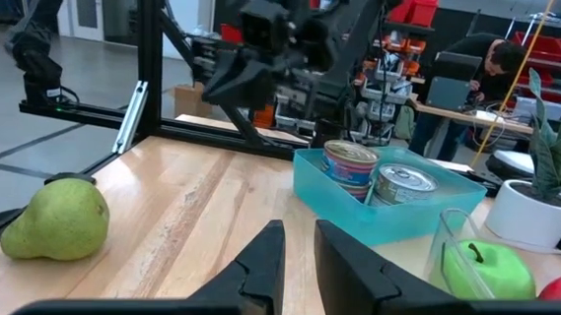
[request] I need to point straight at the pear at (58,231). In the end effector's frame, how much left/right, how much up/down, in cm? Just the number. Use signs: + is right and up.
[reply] [-20, -9]
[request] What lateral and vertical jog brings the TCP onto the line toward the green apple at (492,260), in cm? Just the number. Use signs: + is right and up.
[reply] [19, -11]
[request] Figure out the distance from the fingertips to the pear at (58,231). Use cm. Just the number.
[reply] 27
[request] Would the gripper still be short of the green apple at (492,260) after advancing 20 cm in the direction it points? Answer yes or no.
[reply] no
